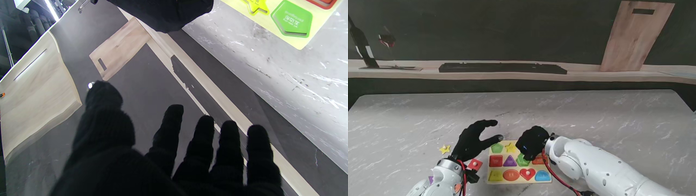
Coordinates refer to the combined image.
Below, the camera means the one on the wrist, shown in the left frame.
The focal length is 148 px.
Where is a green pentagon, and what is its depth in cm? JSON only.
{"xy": [292, 19], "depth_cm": 16.6}
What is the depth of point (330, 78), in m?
0.19
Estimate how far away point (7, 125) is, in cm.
73.1
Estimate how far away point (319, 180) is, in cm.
36.9
